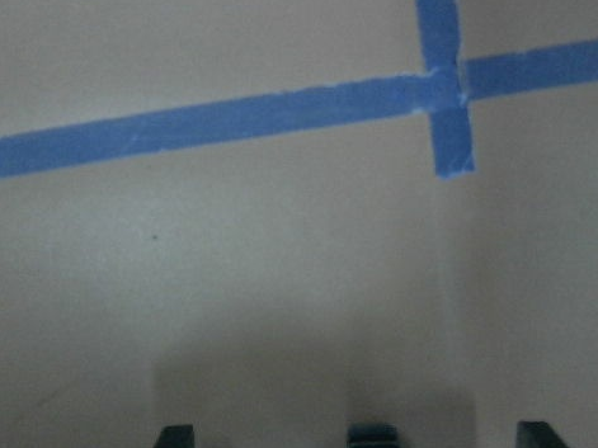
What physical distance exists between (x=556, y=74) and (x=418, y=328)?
72 mm

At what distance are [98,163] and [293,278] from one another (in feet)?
0.185

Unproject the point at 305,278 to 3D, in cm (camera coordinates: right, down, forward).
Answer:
(0.2, 1.4, 15.0)

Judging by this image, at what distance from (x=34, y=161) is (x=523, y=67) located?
0.123 metres

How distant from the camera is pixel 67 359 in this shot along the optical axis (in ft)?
0.501

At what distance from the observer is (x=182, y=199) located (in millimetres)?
148

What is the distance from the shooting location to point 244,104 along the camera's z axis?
14.5cm

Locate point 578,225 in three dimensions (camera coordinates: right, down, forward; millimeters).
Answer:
(71, 0, 148)

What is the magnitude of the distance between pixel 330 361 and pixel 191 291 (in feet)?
0.132

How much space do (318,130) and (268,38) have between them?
2.5 centimetres

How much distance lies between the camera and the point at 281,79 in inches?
5.68

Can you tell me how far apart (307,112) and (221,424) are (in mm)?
84

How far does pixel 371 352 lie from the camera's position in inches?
6.00

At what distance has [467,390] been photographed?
0.503ft

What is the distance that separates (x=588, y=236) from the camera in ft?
0.488

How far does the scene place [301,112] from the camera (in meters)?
0.145

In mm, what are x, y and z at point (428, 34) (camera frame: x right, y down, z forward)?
(31, -46, 143)

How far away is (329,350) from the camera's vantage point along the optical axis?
0.500 ft
